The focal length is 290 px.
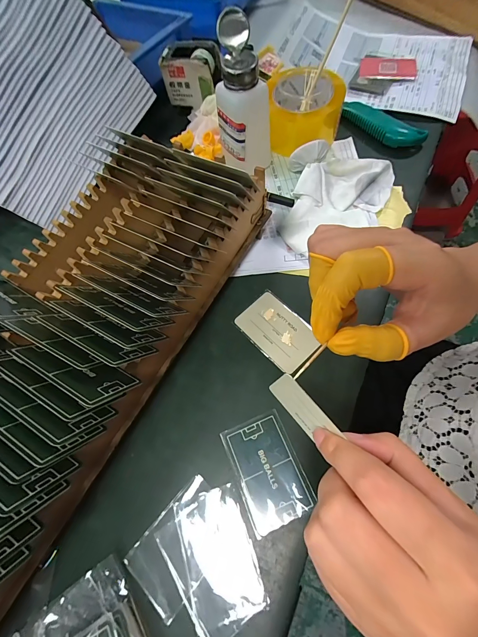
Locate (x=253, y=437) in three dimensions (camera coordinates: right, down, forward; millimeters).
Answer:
(14, 112, 269)

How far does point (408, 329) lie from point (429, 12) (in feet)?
2.086

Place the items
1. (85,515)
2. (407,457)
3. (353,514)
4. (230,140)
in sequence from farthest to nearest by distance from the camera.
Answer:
(230,140), (85,515), (407,457), (353,514)

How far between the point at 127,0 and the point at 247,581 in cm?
79.9

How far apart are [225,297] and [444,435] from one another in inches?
11.20

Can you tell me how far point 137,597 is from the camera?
0.224 metres

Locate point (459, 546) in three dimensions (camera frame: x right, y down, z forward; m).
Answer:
(0.085, 0.088, 0.110)

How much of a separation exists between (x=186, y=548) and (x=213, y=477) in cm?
5.6

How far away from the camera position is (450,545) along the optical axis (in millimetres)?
109

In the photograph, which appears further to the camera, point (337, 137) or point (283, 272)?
point (337, 137)

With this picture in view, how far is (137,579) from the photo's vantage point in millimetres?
230

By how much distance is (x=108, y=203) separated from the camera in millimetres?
325

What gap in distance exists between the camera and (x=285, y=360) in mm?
295

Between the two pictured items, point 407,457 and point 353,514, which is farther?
point 407,457

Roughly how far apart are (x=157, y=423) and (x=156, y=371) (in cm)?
5.2

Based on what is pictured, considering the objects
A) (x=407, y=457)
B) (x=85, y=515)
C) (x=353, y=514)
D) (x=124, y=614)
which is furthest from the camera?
(x=85, y=515)

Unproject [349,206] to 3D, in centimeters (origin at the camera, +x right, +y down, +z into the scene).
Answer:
(14.2, -14.3, 36.5)

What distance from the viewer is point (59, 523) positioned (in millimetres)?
236

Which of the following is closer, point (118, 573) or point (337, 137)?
point (118, 573)

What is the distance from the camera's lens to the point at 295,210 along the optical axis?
357 mm

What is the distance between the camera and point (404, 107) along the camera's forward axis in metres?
0.422

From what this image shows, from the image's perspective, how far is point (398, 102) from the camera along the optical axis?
1.403 feet

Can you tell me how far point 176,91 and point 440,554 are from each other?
0.568 meters
